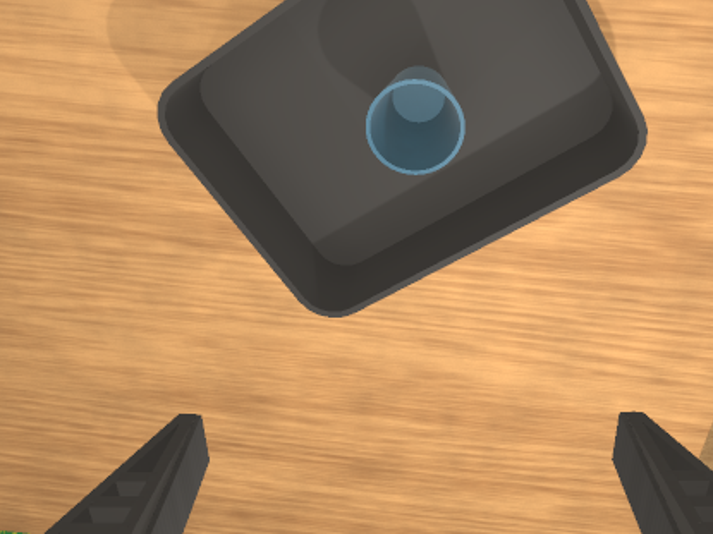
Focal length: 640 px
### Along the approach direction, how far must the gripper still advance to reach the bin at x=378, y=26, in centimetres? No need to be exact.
About 38 centimetres

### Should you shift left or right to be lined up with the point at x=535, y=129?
Right

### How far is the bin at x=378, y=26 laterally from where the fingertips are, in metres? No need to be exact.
0.02 metres left

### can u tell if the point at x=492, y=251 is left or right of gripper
Right

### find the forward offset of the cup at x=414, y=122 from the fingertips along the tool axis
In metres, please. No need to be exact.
About 0.37 metres

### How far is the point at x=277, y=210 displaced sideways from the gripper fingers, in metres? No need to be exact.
0.11 metres left

